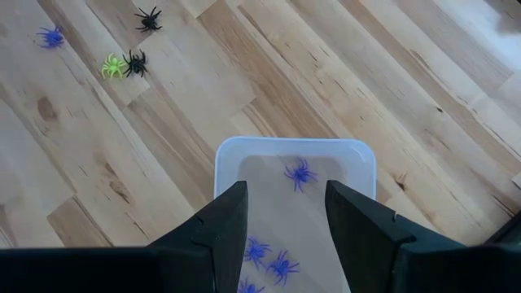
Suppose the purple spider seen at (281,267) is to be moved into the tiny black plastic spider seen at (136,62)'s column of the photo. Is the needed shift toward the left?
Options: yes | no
yes
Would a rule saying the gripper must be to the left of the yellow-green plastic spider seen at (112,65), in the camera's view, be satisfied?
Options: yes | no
no
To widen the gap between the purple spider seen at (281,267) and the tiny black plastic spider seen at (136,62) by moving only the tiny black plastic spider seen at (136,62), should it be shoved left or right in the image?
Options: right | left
left
